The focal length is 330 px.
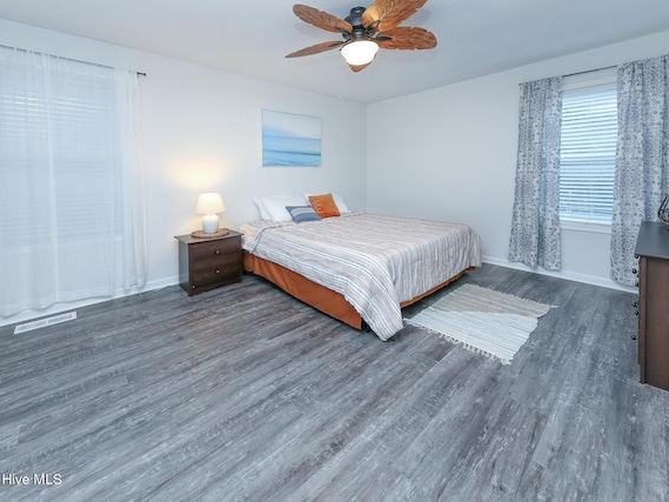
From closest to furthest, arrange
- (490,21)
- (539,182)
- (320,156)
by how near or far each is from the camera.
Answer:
(490,21) < (539,182) < (320,156)

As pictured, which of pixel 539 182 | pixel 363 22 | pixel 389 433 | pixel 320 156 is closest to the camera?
pixel 389 433

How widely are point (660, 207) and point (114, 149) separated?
5.17 m

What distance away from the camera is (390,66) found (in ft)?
12.6

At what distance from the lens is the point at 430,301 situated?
334cm

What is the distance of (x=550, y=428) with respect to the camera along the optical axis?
1.68m

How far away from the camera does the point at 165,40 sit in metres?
3.07

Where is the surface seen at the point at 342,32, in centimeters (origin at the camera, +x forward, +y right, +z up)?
(237, 6, 155)

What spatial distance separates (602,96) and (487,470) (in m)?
3.93

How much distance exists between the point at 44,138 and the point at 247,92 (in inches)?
88.1

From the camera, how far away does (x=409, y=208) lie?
5.47 meters

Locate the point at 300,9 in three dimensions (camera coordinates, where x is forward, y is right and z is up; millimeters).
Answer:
(2052, -211, 1483)

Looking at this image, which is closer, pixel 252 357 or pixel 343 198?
pixel 252 357

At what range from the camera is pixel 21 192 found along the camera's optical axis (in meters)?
2.77

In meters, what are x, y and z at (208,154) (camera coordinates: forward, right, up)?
(3.97, -1.51, 1.15)

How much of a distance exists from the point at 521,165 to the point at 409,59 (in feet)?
6.01

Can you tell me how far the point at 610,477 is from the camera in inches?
55.0

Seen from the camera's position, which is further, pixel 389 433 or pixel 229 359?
pixel 229 359

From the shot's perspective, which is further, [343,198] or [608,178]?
[343,198]

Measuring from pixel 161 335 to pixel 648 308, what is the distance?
10.8ft

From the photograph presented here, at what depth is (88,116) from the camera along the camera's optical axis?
120 inches

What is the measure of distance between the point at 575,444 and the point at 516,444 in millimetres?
268

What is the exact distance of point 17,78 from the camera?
8.79 ft
